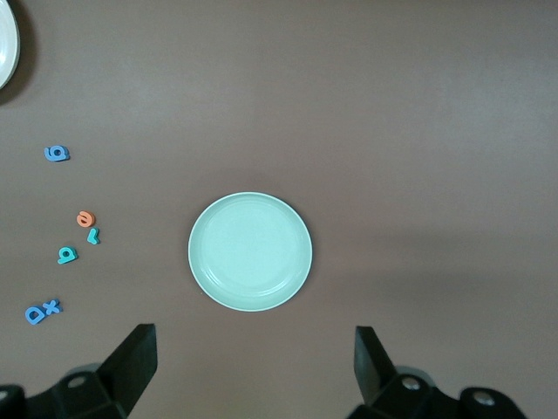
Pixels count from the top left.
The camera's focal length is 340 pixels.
Operator: Now find how far the spot at pixel column 159, row 362 is from the spot at pixel column 43, row 406. Give it in cm. No need to be exact.
Robot: 57 cm
Operator: From this vantage point, how far off is the spot at pixel column 195, row 150 in cm? No need to be exact.
Robot: 54 cm
Operator: Say the depth of the spot at pixel column 43, row 406. Give it in cm. No need to be exact.
Robot: 10 cm
Operator: Looking at this photo, what's the depth of the spot at pixel column 159, row 362 in cm? No need to be exact.
Robot: 61 cm
Operator: Depth to the spot at pixel column 260, row 84, please. Give it in cm. No need to be exact.
Robot: 52 cm
Operator: For this image, determine the depth of the spot at pixel column 234, row 177. Give it in cm. No need to be exact.
Robot: 54 cm
Operator: does the spot at pixel column 81, row 127 exceed 100 cm in distance from the camera
Robot: No
